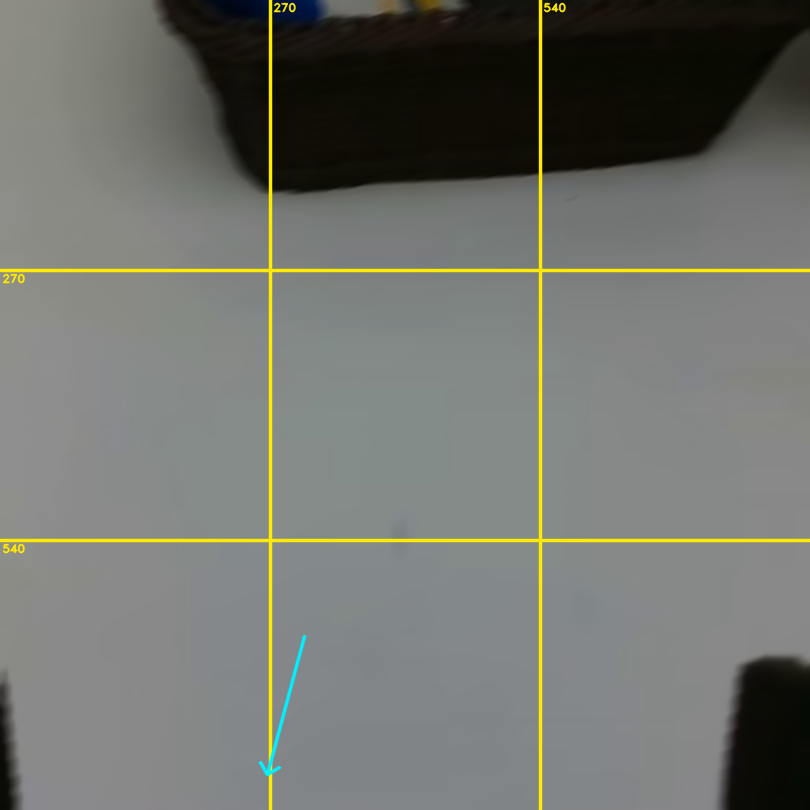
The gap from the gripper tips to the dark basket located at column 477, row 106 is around 40.1cm.
